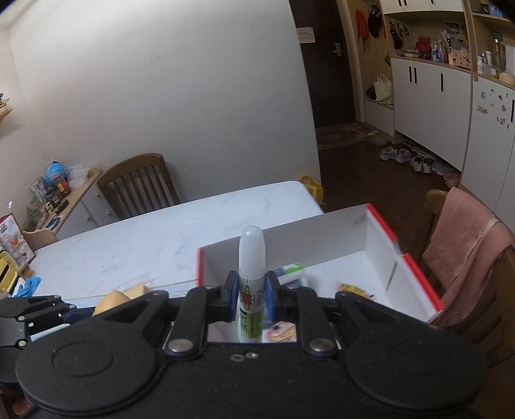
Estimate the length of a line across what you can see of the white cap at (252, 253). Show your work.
Actual size ≈ 2.9 cm
Endpoints: (252, 225), (252, 279)
Size in the image = 279 - 225 = 54 px
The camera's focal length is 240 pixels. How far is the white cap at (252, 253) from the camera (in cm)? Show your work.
Distance = focal length · actual size / size in the image = 240 · 2.9 / 54 = 12.9 cm
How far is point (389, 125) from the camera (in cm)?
215.7
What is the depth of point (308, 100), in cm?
116.1
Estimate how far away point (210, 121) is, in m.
1.173
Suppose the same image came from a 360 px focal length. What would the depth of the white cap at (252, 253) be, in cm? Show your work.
Distance = focal length · actual size / size in the image = 360 · 2.9 / 54 = 19.3 cm
